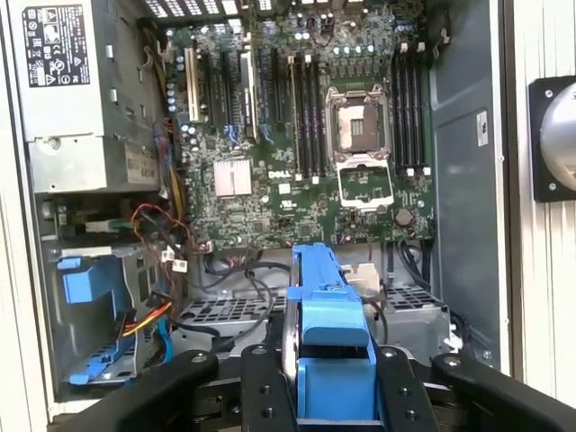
### Need depth of the surface at (369, 124) from the camera. Measure in centimetres. Just the number.
44.6

### Report the depth value at the surface at (441, 171). Measure in centimetres. Just the number.
43.1

### the depth at the surface at (23, 98), in centimetres? Just the number.
30.0

